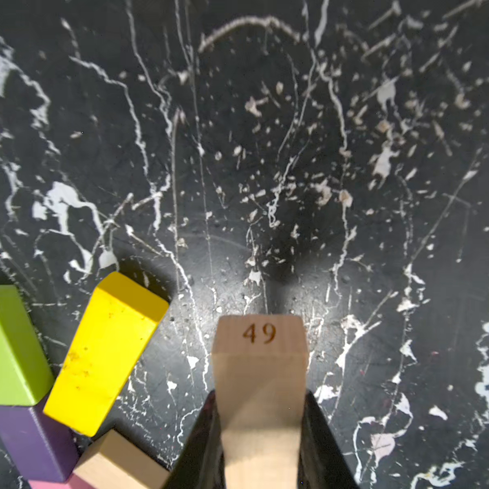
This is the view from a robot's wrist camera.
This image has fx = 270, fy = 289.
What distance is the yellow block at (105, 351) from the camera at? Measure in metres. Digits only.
0.127
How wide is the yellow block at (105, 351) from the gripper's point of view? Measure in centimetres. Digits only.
2.9
